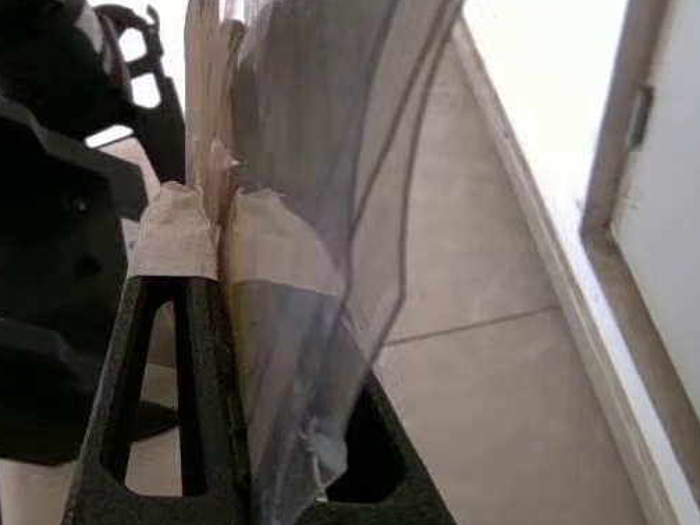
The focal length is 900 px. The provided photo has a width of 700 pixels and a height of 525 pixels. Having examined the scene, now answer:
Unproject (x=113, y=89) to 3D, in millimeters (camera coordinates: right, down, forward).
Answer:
(-156, -115, 583)

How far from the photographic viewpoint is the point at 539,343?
1.48 m

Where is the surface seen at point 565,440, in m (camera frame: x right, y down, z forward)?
(0.296, 0.255, 1.398)

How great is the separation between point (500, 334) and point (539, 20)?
48.6 centimetres

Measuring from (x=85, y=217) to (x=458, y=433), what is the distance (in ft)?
4.00

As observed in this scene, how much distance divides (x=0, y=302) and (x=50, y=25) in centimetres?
32.5

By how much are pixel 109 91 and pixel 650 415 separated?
89.1 centimetres

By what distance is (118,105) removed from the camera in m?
0.59

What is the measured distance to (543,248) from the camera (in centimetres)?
153.9

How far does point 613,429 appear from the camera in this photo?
138.7 centimetres

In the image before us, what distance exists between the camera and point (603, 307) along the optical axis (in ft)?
4.35

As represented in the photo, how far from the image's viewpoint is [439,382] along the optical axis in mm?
1468

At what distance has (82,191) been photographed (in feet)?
0.86

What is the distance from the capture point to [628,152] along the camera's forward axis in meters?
1.18

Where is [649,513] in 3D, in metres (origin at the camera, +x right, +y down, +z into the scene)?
(0.383, 0.332, 1.317)

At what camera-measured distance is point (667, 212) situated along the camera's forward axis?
111.7 centimetres

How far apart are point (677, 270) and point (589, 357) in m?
0.31
